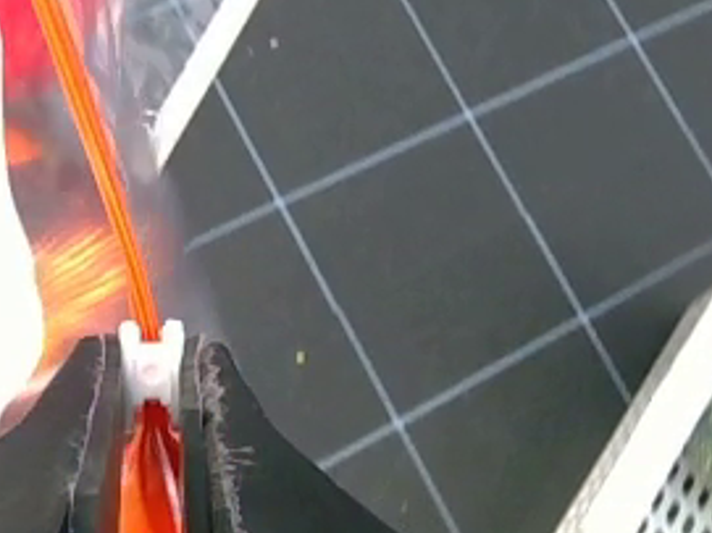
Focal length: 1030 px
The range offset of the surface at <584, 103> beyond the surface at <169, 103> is 8.2 centimetres.
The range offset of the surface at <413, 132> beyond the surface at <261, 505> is 40.7 centimetres.
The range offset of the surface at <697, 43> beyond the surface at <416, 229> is 8.5 centimetres.
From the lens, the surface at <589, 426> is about 49.2 centimetres away.
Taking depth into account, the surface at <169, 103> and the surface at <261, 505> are 38.3 centimetres apart.
